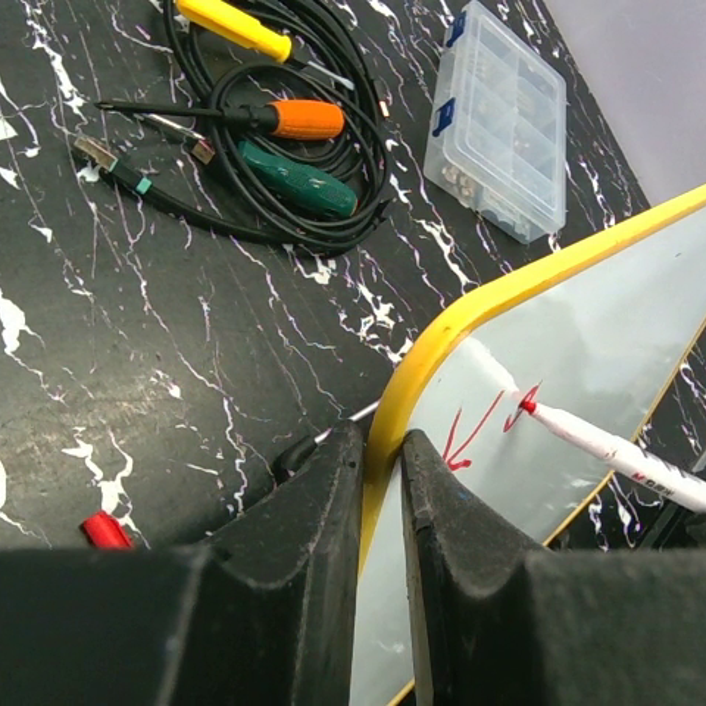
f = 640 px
**Question:** Is the gripper to the left of the marker located at column 622, row 455 in the image?
**Answer:** yes

**Question:** remaining TCP advance to the small red cap located at column 105, row 530? No need to be exact.
**Answer:** I'd say 0.05 m.

**Question:** how far till the fingertips are even with the marker located at column 622, row 455
No need to be exact.
**Answer:** 0.02 m forward.

**Question:** Does aligning the hand with the small red cap located at column 105, row 530 involve moving right?
**Answer:** no

